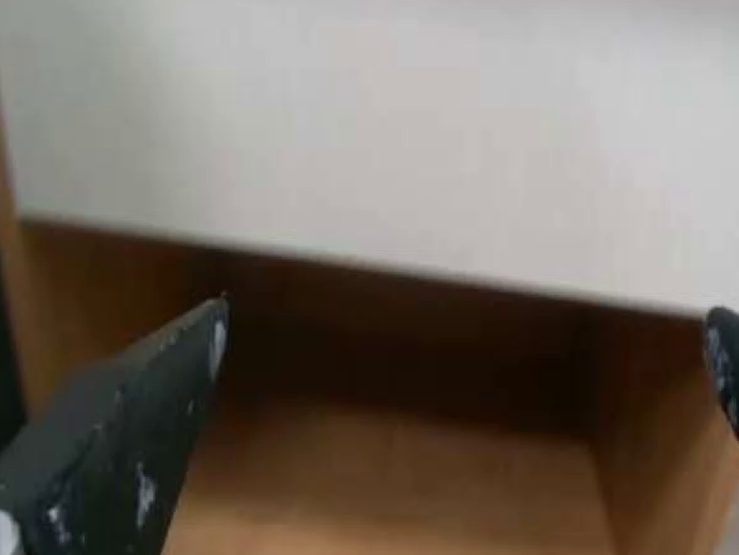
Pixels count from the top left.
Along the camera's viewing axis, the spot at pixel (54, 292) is 13.5in out.
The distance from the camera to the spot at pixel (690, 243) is 10.4in.
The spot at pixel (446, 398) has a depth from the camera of 22.4in.
